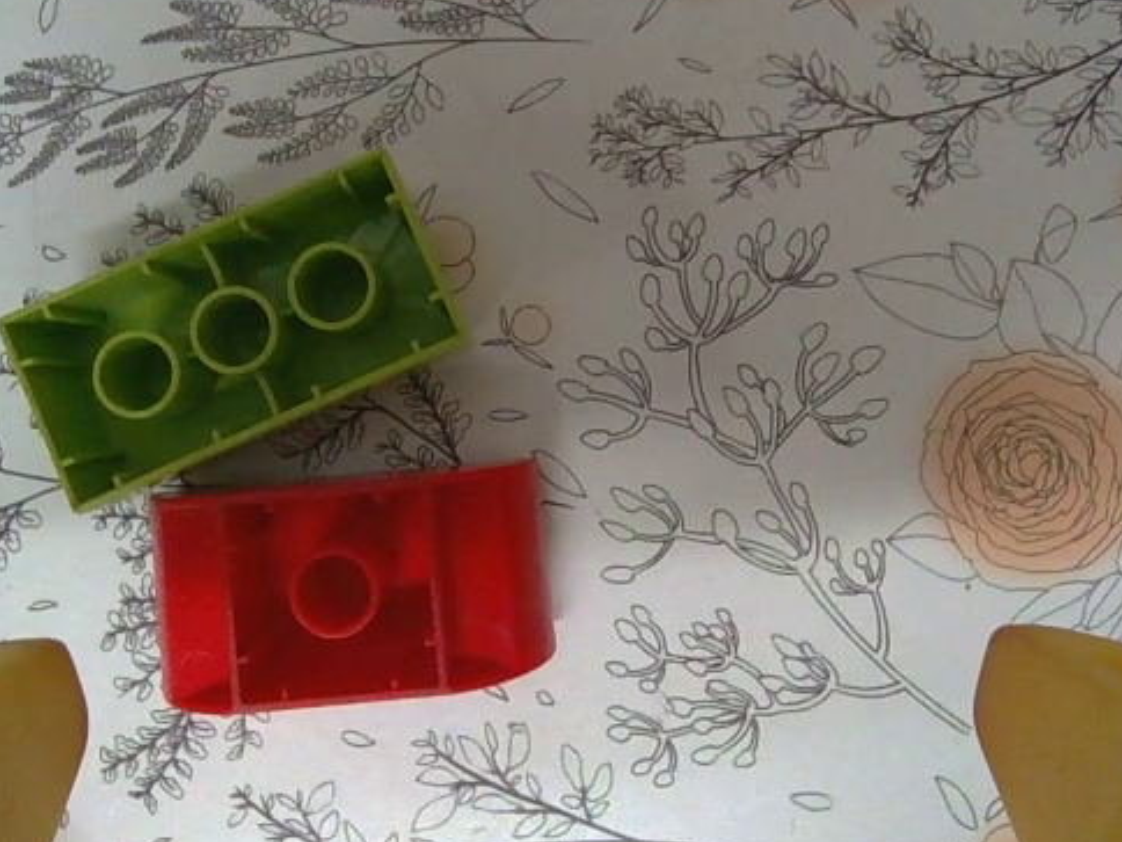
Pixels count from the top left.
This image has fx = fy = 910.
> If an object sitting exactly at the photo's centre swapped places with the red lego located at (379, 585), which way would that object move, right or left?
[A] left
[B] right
[A]
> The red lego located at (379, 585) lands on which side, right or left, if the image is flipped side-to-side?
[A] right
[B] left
[A]
